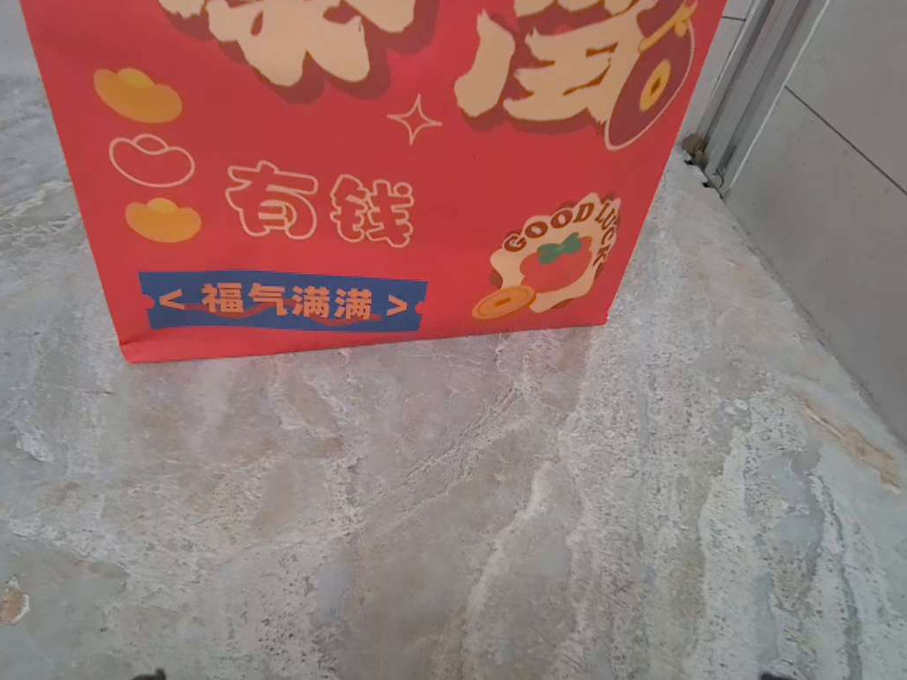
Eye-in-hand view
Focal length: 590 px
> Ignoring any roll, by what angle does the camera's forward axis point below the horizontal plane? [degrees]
43°
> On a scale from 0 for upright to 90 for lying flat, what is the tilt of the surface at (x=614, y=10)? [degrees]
2°
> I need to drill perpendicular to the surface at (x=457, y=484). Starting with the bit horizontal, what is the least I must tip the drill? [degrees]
90°
